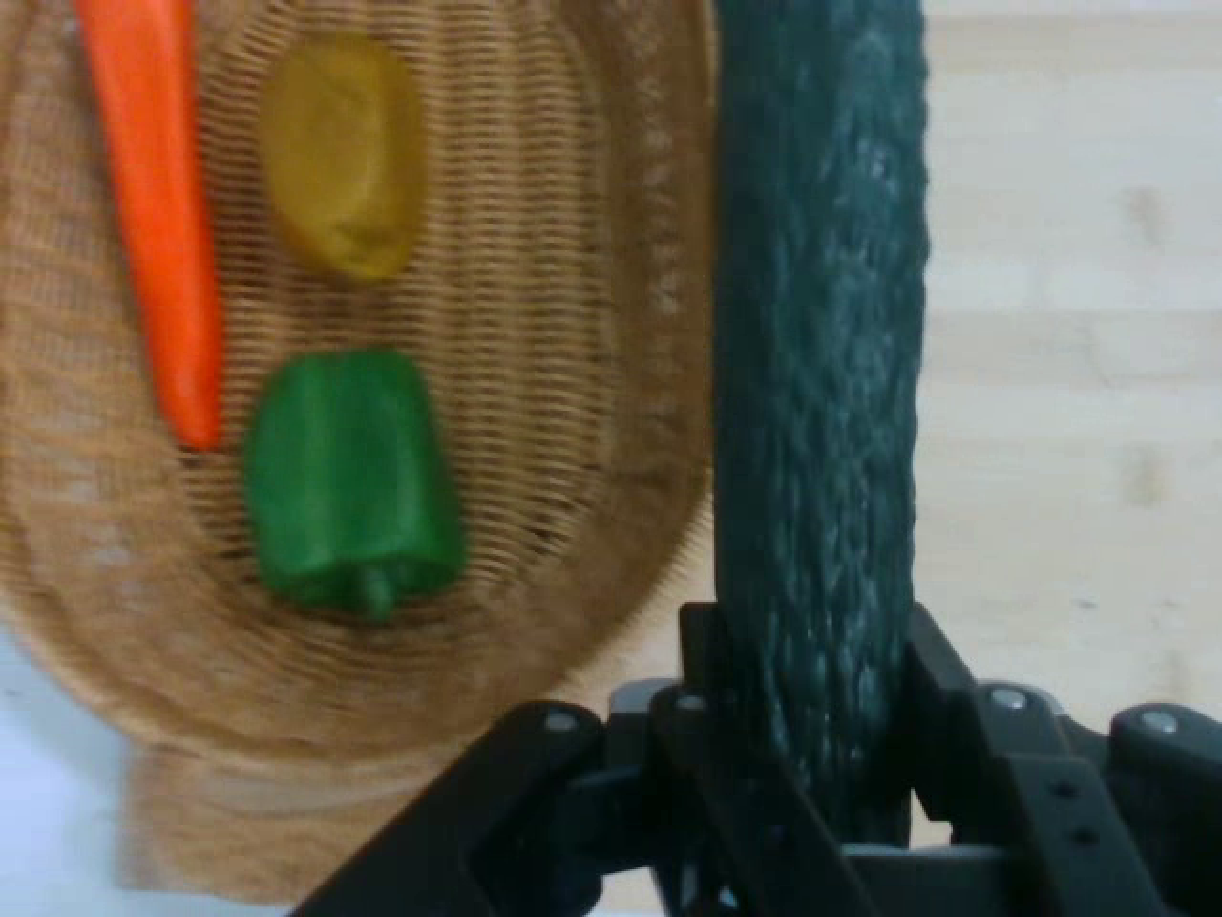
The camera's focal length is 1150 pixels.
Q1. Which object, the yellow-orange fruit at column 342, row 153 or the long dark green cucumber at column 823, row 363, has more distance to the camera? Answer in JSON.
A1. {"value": "yellow-orange fruit"}

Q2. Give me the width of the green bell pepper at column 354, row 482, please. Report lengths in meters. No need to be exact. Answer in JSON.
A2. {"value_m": 0.07}

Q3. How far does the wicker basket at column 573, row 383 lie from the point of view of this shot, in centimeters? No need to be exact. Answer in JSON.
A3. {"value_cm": 43}

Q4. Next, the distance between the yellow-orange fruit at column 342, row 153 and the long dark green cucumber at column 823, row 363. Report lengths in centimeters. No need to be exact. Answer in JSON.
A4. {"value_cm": 29}

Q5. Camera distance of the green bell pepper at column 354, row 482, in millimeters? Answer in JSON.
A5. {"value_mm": 366}

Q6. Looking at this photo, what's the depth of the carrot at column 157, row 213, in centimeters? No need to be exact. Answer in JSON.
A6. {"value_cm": 41}

